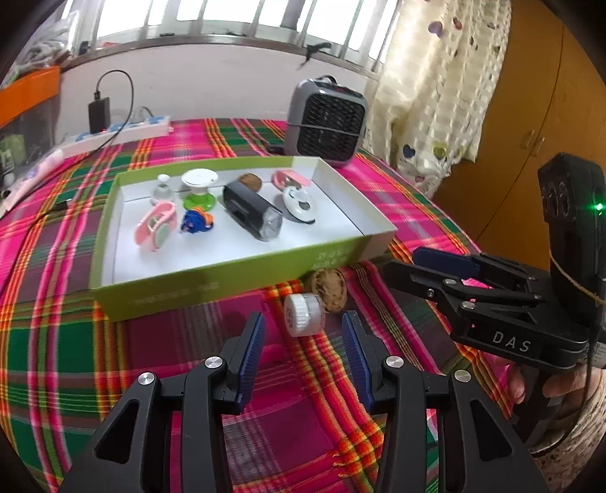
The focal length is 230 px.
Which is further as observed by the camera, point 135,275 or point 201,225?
point 201,225

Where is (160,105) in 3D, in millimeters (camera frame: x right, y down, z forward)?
(-348, -372, 398)

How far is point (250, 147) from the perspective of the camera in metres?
0.346

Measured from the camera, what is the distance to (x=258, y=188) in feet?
0.751

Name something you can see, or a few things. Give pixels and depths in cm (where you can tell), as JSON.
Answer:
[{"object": "walnut", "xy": [328, 290], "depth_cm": 15.0}, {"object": "plaid tablecloth", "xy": [57, 341]}, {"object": "small white-capped jar", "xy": [304, 315], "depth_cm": 13.0}, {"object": "green box", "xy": [227, 281], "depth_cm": 13.9}]

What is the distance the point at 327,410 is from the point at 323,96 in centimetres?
33.8

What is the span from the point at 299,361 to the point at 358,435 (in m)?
0.060

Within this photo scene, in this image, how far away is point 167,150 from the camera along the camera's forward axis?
286 millimetres

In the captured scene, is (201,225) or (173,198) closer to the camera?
(201,225)

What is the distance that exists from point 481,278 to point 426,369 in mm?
84

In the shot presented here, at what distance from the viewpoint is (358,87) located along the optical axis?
0.583 metres

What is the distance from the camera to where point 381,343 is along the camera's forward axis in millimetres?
89

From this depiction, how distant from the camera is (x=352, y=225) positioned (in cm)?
24.8

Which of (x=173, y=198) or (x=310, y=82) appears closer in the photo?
(x=173, y=198)

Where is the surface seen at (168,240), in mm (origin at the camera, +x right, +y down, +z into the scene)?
(-112, -15, 171)

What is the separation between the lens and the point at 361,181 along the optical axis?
347mm

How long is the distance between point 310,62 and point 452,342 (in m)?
0.693

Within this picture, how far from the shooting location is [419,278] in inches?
5.10
